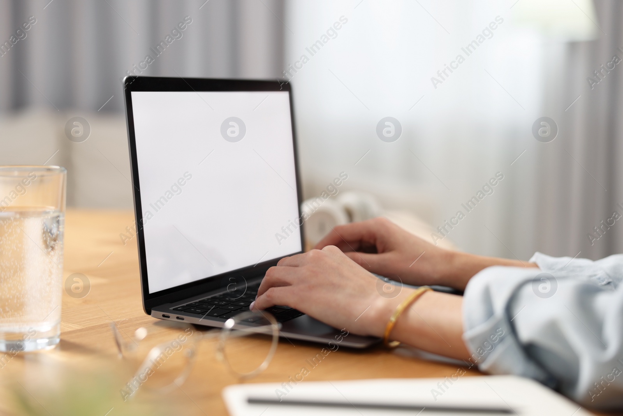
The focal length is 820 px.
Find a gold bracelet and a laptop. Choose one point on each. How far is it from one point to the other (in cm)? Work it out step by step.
Gold bracelet: at (399, 312), depth ≈ 66.2 cm
Laptop: at (215, 197), depth ≈ 82.9 cm
Difference in the image plane ≈ 19.3 cm
Depth difference = 82.9 − 66.2 = 16.7 cm
Distance = √(difference in the image plane² + depth difference²) = √(19.3² + 16.7²) = 25.5 cm
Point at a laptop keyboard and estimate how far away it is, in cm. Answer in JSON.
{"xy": [235, 305], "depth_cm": 75.8}
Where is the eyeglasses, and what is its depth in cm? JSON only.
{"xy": [186, 352], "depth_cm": 60.4}
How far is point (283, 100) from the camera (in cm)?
96.6
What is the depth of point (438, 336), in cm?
64.7
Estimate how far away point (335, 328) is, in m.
0.692
